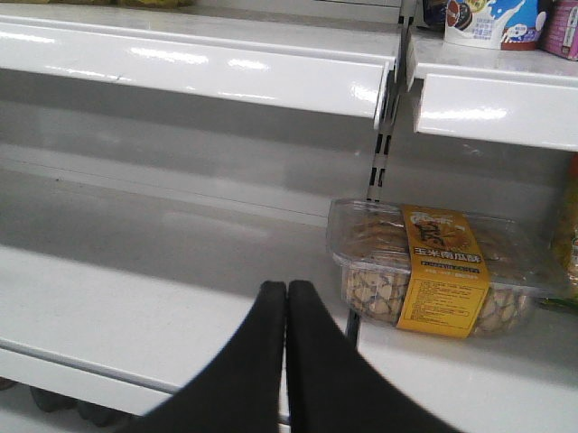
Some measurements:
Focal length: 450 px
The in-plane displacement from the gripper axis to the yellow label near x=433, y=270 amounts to 14.5 cm to the right and 14.7 cm down.
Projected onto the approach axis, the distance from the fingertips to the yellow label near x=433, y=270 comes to 28.2 cm.
